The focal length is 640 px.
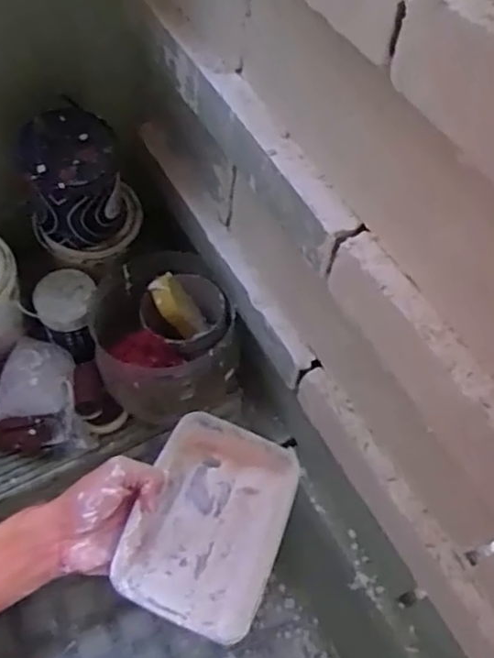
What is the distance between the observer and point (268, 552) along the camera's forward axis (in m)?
0.524

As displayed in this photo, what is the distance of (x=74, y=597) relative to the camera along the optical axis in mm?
1437

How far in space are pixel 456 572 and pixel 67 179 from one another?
0.744 metres

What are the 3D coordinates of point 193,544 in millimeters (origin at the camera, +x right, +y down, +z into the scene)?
(-45, 181, 532)

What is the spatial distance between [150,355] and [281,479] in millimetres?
504

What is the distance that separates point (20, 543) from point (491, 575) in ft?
1.840

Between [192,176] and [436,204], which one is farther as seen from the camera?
[192,176]

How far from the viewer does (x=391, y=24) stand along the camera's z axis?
1.646ft

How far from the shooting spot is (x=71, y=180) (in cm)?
93.3

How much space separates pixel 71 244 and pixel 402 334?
0.612 m

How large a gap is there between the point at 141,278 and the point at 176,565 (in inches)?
25.22

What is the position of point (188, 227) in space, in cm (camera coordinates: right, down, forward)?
(-9.8, -16.8, 107.3)

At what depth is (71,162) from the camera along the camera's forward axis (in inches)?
37.16

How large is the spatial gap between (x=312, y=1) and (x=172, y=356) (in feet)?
1.899

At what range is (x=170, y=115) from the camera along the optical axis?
114.7 centimetres

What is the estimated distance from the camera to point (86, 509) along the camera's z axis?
479mm

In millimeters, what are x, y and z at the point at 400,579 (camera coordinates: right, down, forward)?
(244, 397, 1008)

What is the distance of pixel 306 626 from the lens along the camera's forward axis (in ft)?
4.722

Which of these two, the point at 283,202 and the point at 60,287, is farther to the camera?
the point at 60,287

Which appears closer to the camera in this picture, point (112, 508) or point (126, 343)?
point (112, 508)

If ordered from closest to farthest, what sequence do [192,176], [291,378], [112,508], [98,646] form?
1. [112,508]
2. [291,378]
3. [192,176]
4. [98,646]

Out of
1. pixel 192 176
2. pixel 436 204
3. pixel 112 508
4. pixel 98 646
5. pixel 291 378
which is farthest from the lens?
pixel 98 646

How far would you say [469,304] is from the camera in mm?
736
